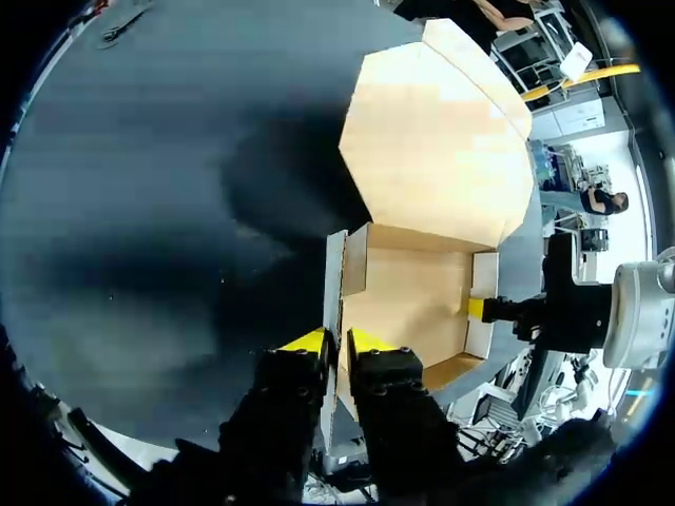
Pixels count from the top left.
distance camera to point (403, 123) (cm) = 11
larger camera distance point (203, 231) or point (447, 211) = point (447, 211)
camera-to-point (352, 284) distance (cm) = 13
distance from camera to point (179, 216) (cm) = 12
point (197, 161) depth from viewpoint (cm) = 13
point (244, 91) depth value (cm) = 14
